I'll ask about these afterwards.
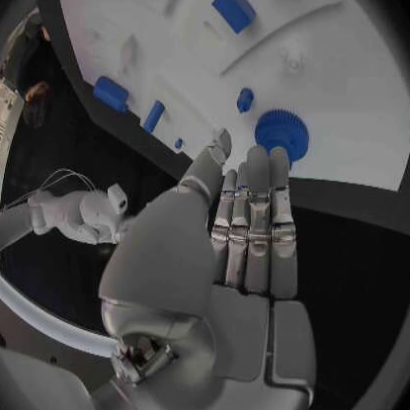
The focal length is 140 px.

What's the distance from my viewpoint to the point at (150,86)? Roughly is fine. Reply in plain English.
About 15 centimetres from the camera.
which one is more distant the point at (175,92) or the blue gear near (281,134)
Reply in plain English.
Probably the point at (175,92).
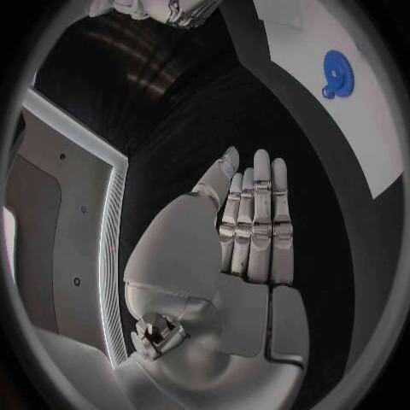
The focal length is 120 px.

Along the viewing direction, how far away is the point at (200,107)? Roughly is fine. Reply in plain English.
About 83 centimetres from the camera.
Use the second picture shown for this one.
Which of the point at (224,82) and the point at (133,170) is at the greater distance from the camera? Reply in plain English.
It's the point at (133,170).
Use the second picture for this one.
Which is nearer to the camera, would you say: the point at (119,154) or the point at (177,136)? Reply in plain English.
That would be the point at (177,136).
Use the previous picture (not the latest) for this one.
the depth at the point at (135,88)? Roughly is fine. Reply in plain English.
It's about 17 centimetres away.
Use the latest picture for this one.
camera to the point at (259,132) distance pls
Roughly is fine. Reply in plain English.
54 centimetres from the camera.
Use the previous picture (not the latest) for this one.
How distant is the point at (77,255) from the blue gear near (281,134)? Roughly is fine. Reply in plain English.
About 125 centimetres, straight-line.
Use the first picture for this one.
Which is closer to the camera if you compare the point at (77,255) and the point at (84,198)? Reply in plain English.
The point at (84,198) is the nearer one.
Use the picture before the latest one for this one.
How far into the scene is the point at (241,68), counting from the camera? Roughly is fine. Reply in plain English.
About 9 centimetres.
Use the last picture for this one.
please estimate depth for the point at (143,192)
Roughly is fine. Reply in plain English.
96 centimetres or so.
